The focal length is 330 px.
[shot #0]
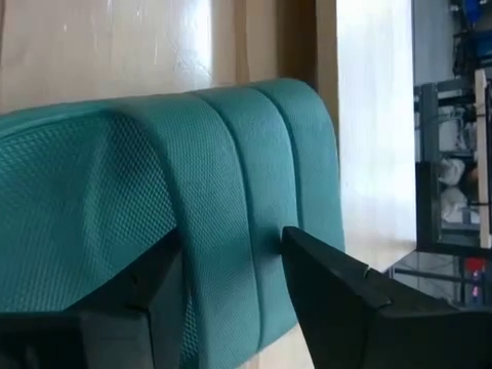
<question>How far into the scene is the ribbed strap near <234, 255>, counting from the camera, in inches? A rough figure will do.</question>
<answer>4</answer>
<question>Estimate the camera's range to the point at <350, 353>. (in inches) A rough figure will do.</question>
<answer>3</answer>
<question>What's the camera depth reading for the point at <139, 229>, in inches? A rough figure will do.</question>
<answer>4</answer>
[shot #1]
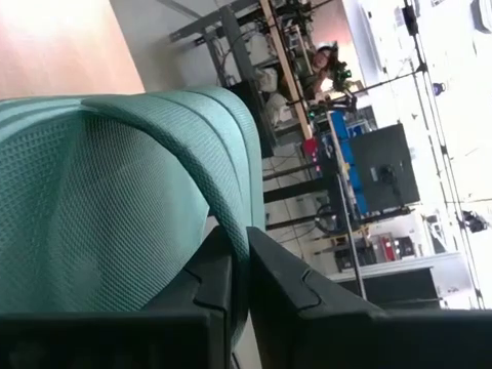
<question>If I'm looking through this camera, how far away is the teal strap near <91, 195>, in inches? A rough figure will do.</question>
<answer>5</answer>
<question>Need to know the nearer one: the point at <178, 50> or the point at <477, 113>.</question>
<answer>point at <178, 50></answer>
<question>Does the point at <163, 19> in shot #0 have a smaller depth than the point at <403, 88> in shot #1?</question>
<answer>Yes</answer>
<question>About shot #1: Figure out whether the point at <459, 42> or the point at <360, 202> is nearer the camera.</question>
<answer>point at <360, 202></answer>
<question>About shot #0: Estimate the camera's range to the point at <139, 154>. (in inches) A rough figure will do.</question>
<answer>4</answer>
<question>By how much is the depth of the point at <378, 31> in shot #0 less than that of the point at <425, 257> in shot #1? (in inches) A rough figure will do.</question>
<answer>156</answer>
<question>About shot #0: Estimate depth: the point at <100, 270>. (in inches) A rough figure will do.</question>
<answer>4</answer>
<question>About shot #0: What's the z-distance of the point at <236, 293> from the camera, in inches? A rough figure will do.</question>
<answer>4</answer>
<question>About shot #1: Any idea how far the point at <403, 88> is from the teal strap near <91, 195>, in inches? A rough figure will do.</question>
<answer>175</answer>
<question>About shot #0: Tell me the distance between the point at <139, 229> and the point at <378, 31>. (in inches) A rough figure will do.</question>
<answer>10</answer>
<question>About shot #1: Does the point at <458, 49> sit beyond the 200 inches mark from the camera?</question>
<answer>No</answer>
